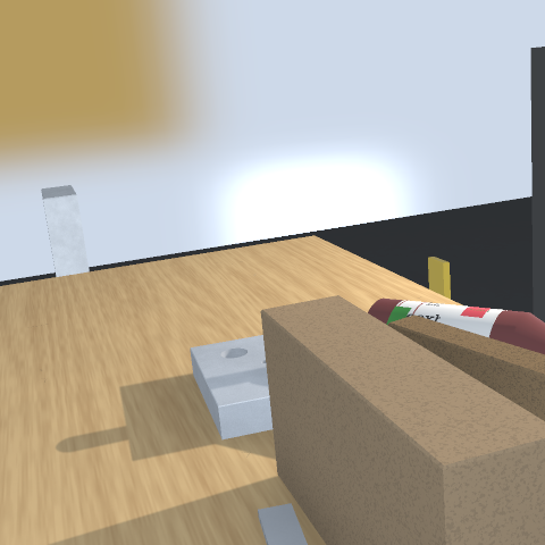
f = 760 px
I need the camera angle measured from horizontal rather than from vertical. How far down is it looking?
Approx. 15 degrees.

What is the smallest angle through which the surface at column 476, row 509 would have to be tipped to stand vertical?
Approx. 0 degrees.

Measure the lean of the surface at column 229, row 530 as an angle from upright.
Approx. 90 degrees.

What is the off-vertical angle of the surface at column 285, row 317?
Approx. 90 degrees.

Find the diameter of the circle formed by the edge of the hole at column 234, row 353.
Approx. 0.018 m.

